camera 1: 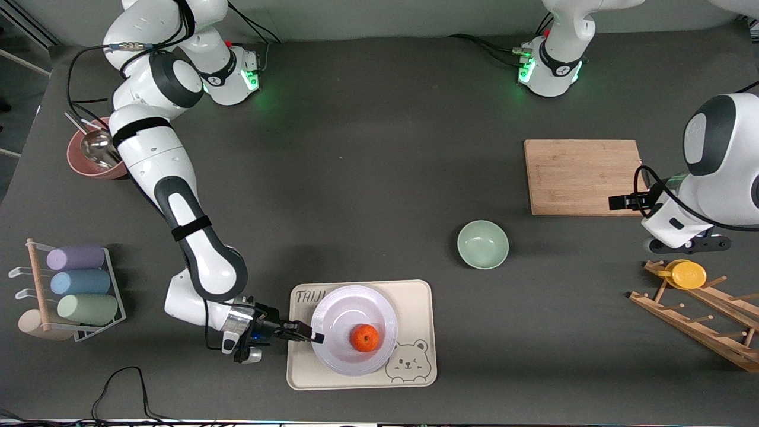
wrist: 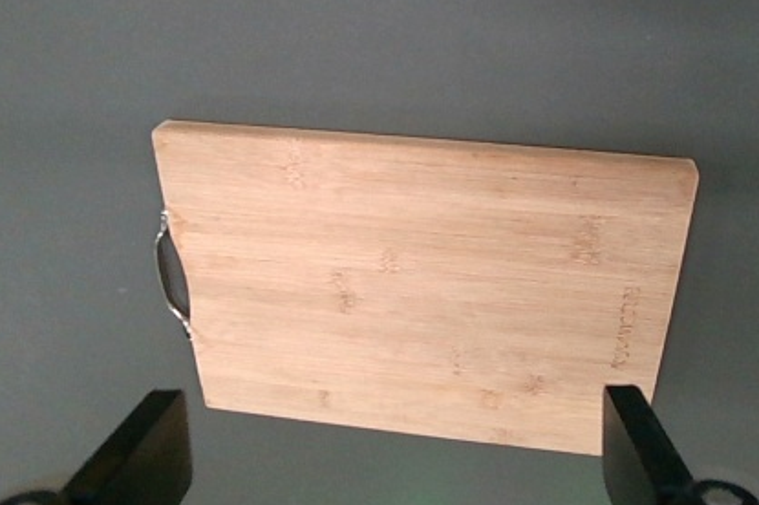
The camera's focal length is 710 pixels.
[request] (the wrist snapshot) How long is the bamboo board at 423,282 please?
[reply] It's 35.1 cm long.
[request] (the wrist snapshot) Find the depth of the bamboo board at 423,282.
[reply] 46.2 cm from the camera.
